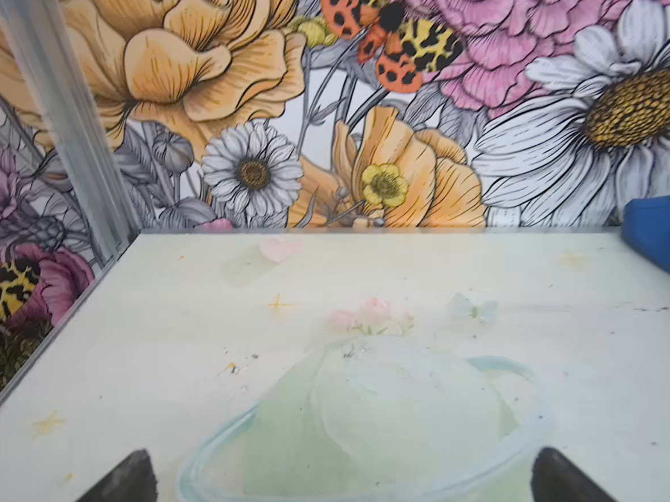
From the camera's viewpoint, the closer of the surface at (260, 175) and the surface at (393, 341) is the surface at (393, 341).
